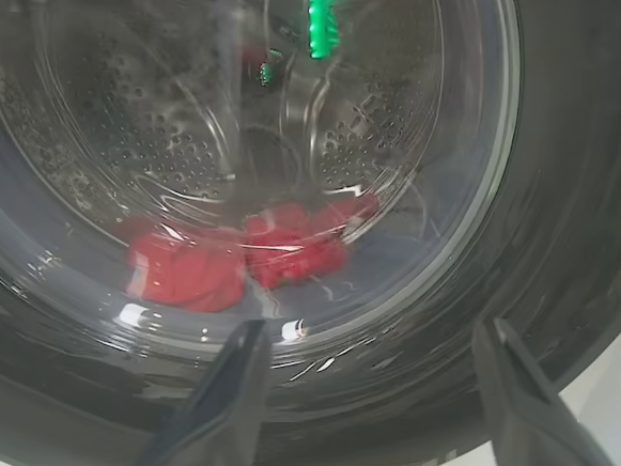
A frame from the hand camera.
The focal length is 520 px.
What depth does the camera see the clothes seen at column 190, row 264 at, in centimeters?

36.9 cm.

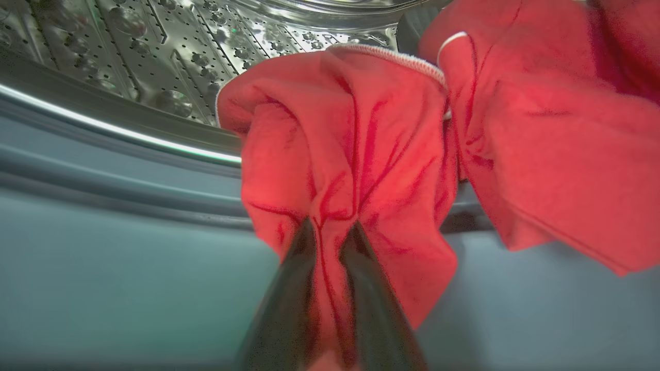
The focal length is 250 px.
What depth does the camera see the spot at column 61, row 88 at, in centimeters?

11.2 cm.

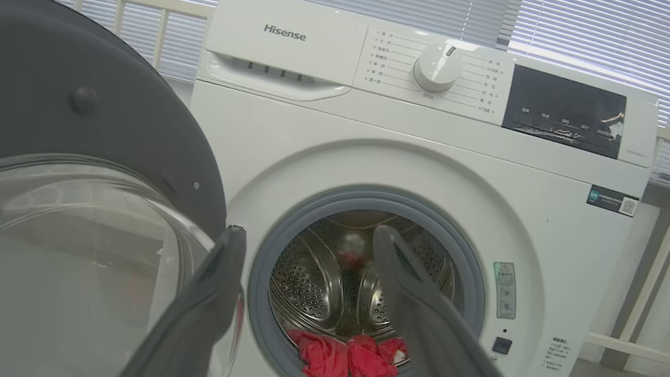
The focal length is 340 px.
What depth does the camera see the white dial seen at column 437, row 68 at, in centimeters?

42.0 cm.

